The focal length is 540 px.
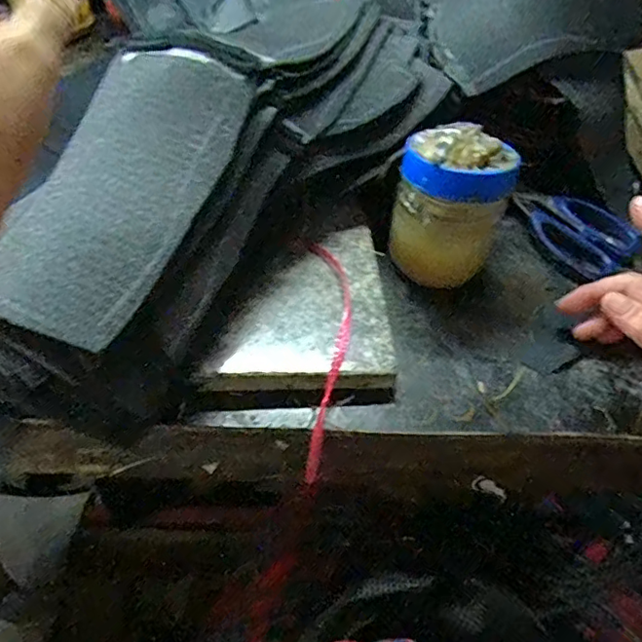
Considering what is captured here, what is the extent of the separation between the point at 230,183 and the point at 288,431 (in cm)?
15.4

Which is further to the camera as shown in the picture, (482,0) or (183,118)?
(482,0)

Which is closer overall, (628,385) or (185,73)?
(185,73)

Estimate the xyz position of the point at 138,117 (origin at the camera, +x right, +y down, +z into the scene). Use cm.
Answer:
(-10.9, -12.2, 32.7)

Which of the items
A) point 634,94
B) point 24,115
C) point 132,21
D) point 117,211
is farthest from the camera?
point 634,94

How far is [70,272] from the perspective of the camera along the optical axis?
283 millimetres

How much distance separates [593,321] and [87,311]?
0.318m

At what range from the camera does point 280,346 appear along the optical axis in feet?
1.139

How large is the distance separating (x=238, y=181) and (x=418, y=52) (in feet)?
0.737

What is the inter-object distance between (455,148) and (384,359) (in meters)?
0.140

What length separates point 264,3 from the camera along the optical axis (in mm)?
640

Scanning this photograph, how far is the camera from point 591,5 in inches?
17.61

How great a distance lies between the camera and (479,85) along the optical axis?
431 millimetres

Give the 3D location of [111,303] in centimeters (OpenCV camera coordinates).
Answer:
(-10.7, -0.9, 27.7)

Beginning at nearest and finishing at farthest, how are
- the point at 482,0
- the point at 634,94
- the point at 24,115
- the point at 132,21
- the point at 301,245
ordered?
1. the point at 24,115
2. the point at 301,245
3. the point at 482,0
4. the point at 132,21
5. the point at 634,94

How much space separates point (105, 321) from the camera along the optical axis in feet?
0.890

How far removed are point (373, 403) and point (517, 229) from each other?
0.211 m

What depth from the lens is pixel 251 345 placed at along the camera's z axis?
1.135 ft

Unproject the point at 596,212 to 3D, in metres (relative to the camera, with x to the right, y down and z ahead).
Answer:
(0.233, -0.091, 0.465)

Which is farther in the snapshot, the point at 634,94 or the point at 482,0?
the point at 634,94

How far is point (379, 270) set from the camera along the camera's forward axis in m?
0.398

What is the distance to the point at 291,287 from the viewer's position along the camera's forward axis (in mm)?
379

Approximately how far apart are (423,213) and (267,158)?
110 millimetres
